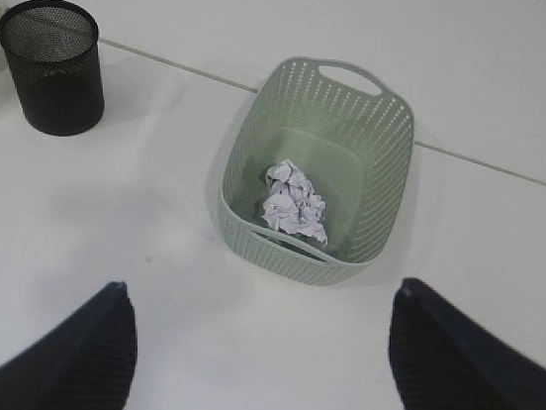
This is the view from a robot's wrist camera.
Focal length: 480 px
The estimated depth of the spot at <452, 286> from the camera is 0.496 m.
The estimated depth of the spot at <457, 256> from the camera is 0.516 m.
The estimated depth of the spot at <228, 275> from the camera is 0.455 m.
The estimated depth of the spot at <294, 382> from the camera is 0.420 m.
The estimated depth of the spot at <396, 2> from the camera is 0.708 m.
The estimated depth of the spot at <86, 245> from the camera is 0.443 m.
